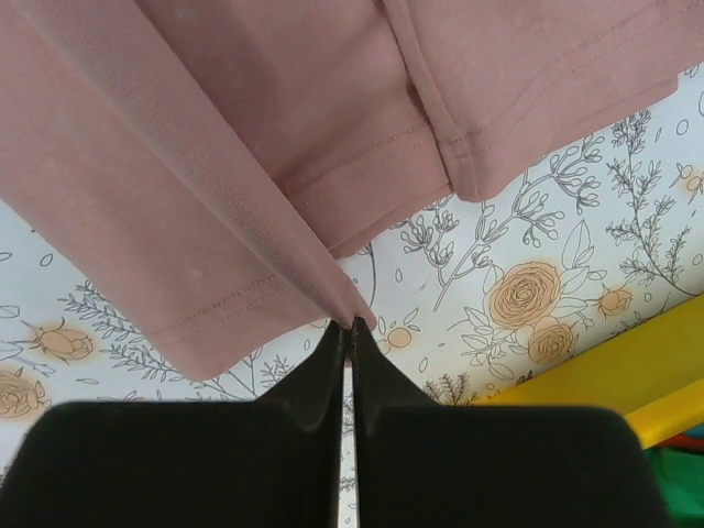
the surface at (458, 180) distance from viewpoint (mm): 162
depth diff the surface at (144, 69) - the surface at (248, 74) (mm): -32
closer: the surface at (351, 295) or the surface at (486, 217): surface at (351, 295)
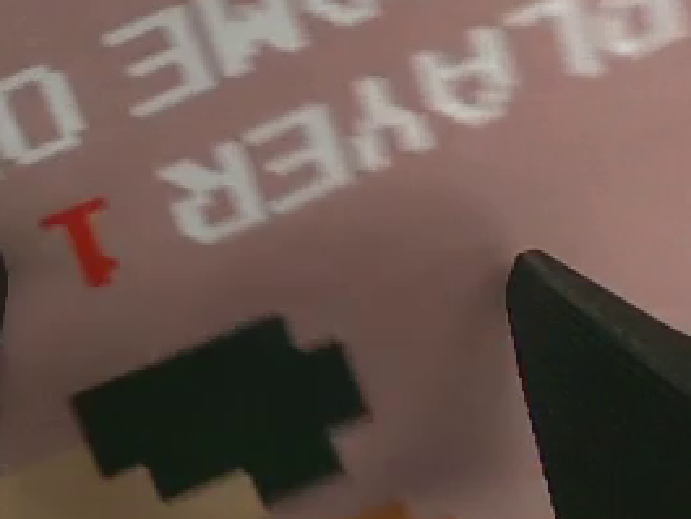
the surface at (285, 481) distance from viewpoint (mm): 174
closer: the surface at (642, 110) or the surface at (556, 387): surface at (556, 387)
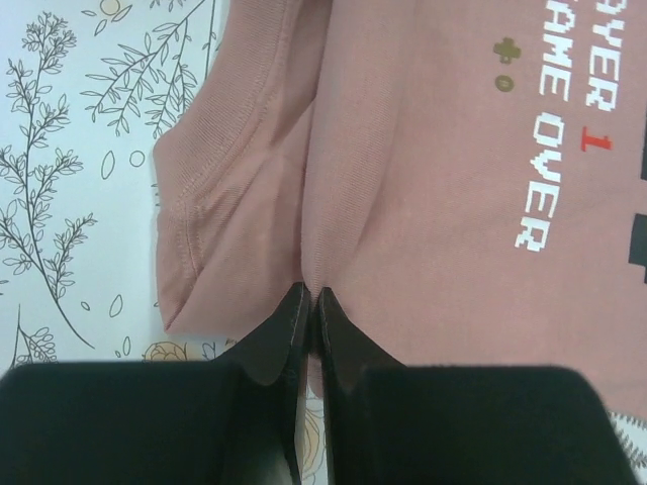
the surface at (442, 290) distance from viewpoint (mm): 149
